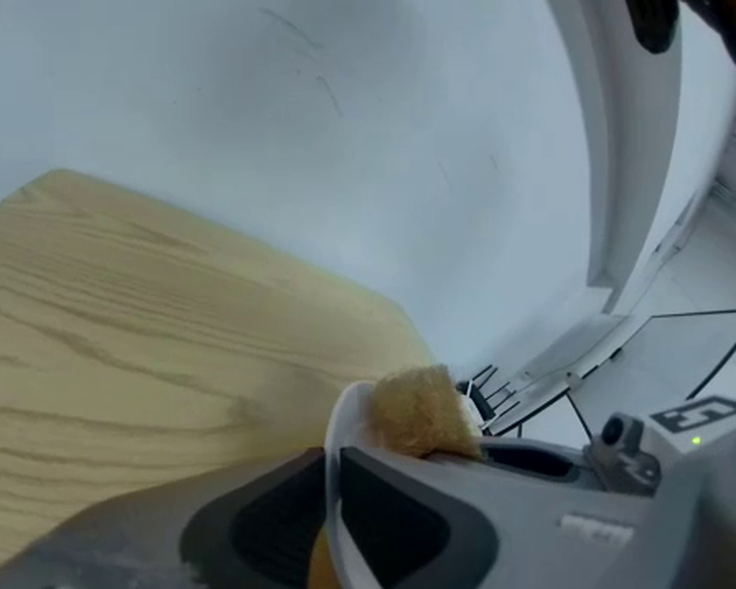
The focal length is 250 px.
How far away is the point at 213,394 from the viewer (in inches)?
4.91

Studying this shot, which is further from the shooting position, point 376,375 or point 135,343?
point 376,375

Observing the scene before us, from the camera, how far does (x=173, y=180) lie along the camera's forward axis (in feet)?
0.700

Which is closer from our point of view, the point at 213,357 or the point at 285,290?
the point at 213,357

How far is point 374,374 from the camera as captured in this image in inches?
10.21

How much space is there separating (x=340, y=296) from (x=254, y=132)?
0.758 feet

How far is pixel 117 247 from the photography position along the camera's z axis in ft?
0.455

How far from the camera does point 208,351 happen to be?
143 mm

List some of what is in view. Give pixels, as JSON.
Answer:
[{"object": "plate", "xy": [361, 578]}]

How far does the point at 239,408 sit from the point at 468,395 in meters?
1.315

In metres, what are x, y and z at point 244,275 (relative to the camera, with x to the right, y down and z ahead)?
(-0.123, -0.021, 0.230)

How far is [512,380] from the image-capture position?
1542 millimetres

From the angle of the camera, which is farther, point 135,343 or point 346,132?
point 346,132

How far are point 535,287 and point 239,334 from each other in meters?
1.000

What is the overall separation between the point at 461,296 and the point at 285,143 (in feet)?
1.835

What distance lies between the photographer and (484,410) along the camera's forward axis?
1.127 metres

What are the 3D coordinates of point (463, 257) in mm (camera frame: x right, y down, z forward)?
(211, -83, 549)

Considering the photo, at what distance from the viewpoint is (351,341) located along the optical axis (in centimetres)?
27.8
